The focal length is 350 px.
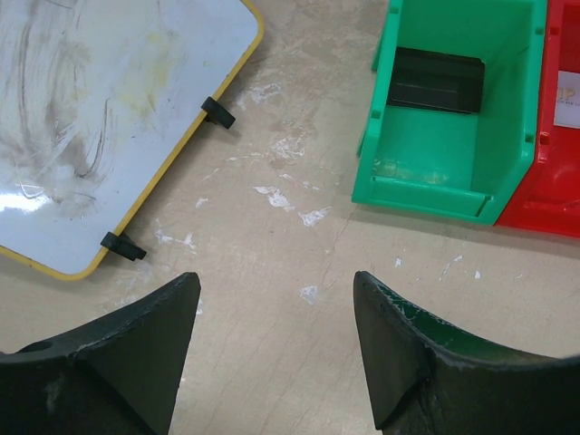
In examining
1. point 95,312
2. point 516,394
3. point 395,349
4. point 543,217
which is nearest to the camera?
point 516,394

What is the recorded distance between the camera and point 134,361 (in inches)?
3.37

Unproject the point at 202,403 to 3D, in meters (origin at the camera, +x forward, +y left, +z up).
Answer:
(0.306, 0.080, -0.160)

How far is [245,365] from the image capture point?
31.0cm

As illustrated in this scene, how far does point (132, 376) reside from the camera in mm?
85

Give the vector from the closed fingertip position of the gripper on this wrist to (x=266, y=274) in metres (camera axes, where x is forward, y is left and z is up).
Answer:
(0.174, 0.017, -0.024)

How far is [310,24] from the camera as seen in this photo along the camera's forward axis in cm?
36.3

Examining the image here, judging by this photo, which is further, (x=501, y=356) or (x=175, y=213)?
(x=175, y=213)

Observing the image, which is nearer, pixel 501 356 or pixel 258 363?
pixel 501 356

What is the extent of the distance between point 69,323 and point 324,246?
24.7 centimetres

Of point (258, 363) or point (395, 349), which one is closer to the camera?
point (395, 349)

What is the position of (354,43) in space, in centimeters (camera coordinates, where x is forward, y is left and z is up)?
(35.7, -6.2, 18.1)

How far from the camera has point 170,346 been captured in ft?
0.367

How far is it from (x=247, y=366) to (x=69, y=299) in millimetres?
179

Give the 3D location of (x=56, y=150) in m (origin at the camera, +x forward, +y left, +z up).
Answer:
(0.277, 0.189, 0.056)

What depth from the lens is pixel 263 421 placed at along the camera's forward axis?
0.302m

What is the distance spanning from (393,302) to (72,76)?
0.979 feet

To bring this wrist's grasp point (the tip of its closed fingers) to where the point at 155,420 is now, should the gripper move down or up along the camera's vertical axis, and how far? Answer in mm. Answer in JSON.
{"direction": "down", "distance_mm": 32}

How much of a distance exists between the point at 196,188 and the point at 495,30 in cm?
30.2

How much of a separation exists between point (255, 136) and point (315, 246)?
0.403ft

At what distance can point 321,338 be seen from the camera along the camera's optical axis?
311mm

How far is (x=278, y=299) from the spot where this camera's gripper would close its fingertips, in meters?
0.176

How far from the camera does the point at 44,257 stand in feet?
0.935

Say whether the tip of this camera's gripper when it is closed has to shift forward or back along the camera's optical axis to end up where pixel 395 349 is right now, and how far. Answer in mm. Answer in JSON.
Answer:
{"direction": "back", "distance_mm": 57}

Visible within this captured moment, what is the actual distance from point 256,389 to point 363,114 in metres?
0.273

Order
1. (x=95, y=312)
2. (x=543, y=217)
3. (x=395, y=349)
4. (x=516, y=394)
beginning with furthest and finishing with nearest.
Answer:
(x=95, y=312), (x=543, y=217), (x=395, y=349), (x=516, y=394)

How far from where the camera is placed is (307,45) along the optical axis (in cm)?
35.9
